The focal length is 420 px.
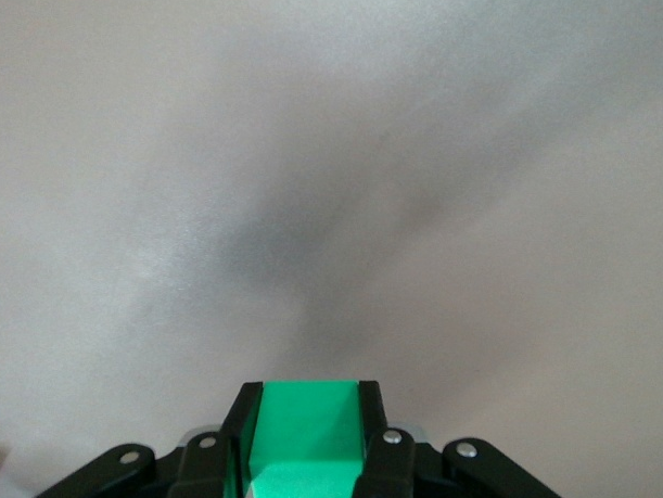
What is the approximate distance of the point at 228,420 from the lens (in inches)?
5.13

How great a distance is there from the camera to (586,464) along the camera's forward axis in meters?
0.324

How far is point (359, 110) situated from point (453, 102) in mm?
48

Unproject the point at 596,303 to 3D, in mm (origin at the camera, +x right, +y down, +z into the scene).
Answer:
(167, 34, 260)

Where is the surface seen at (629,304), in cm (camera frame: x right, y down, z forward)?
(18.8, 3.5, 25.9)

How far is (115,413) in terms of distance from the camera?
1.101 feet

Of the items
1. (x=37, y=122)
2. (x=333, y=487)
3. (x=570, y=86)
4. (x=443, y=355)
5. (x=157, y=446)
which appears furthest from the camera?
(x=157, y=446)

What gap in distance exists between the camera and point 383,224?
247 mm

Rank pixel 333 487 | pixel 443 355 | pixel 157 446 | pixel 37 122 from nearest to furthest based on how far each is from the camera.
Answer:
pixel 333 487, pixel 37 122, pixel 443 355, pixel 157 446

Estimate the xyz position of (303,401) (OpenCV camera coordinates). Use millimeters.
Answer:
(-10, 55, 149)

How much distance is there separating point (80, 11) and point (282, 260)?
165 millimetres

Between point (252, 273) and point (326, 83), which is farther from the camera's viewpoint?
point (252, 273)

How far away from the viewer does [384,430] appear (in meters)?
0.119

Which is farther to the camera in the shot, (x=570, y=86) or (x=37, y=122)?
(x=37, y=122)

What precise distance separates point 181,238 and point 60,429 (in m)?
0.222

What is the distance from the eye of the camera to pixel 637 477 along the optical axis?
12.83 inches

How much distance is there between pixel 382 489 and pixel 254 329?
0.210 m

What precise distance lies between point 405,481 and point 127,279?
0.241m

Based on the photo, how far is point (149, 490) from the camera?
0.104 m

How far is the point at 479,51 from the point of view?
20.3cm

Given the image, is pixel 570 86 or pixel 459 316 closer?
pixel 570 86

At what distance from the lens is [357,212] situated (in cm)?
24.4

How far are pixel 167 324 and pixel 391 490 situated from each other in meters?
0.240
